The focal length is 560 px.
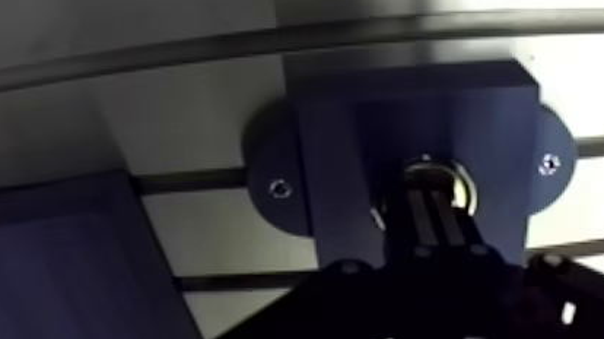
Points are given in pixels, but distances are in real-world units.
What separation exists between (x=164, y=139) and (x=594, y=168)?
165mm

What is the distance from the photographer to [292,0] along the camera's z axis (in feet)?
0.57

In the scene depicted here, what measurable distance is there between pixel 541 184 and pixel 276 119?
3.89 inches

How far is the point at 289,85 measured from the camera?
0.617ft

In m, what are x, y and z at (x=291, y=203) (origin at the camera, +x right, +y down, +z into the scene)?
(-0.004, 0.012, 0.200)

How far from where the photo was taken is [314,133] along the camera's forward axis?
0.17m

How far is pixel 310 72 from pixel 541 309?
11.2 cm

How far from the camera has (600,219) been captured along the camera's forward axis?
0.21 metres

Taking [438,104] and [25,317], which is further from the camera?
[25,317]

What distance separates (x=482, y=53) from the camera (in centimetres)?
17.9

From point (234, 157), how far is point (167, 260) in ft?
0.20

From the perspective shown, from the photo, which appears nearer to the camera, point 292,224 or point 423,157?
point 423,157

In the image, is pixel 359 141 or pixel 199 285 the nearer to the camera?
pixel 359 141

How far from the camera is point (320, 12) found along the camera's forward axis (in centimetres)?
17.5

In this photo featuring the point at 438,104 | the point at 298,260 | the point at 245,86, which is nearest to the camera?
the point at 438,104

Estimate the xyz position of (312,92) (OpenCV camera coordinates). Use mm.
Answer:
(3, -24, 175)

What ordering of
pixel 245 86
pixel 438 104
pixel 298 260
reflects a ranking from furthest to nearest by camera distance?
1. pixel 298 260
2. pixel 245 86
3. pixel 438 104

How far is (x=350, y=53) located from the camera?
18.2 centimetres

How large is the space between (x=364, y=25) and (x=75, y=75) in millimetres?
106

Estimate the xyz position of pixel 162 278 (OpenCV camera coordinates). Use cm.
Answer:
(-5.8, 4.5, 22.6)

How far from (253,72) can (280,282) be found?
94 millimetres

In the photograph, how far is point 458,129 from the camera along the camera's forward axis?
171 millimetres

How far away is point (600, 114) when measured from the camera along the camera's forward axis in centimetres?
18.7
